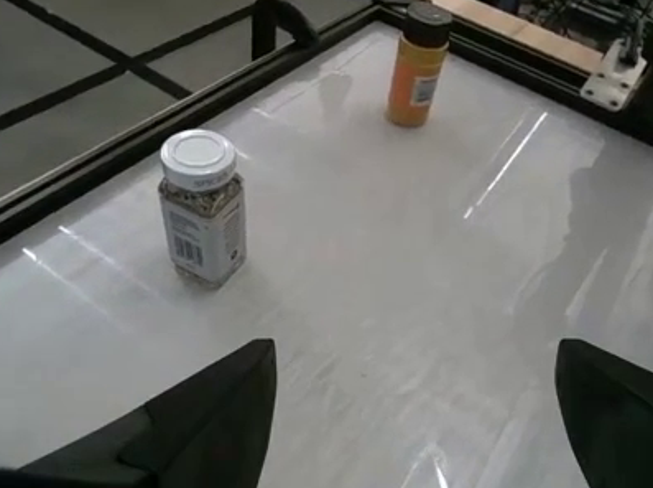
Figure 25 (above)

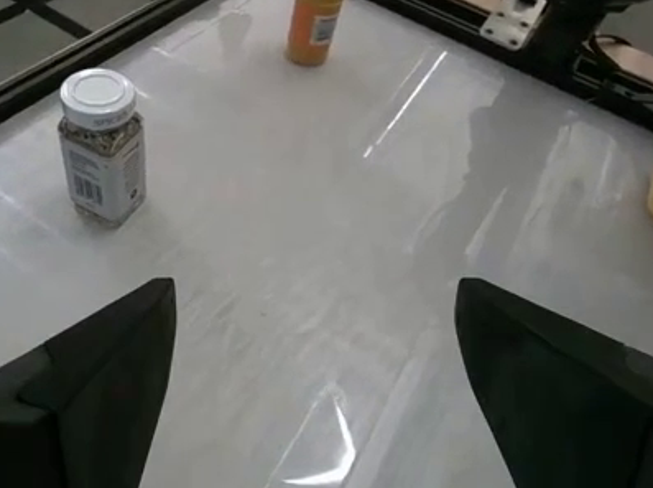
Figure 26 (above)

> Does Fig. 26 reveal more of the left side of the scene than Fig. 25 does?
no
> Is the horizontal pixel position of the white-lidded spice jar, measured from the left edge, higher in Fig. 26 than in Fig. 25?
no
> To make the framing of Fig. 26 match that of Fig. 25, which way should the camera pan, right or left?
left
